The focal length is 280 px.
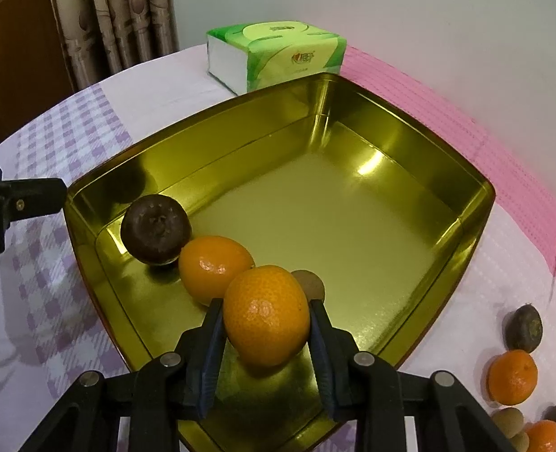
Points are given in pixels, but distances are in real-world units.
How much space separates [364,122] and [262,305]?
19.5 centimetres

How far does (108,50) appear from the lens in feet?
2.327

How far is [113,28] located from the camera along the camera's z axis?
0.669 m

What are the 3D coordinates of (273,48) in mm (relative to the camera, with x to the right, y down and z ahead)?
(-3, -170, 226)

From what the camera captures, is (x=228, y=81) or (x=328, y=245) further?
(x=228, y=81)

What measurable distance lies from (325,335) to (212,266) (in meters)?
0.064

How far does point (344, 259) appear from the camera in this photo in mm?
168

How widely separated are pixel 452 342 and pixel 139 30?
117.4 cm

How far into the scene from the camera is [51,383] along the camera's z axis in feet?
0.342

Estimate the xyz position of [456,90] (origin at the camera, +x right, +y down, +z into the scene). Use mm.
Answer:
(258, -197, 304)

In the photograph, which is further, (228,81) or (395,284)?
(228,81)

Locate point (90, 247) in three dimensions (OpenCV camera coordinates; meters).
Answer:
(-0.114, 0.012, 0.141)

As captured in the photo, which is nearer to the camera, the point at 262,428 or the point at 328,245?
the point at 262,428

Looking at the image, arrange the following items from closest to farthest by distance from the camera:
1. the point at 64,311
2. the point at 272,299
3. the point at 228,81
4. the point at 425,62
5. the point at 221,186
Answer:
the point at 272,299
the point at 64,311
the point at 221,186
the point at 228,81
the point at 425,62

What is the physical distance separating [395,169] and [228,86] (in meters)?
0.193

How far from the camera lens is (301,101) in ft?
0.733

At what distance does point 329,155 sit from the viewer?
22.0cm

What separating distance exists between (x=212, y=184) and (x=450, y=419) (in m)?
0.189

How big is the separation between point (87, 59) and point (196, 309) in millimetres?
1071

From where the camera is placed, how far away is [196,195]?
186mm

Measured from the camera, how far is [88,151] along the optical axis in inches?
8.22

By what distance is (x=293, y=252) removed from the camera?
0.169m

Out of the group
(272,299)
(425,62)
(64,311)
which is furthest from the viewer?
(425,62)
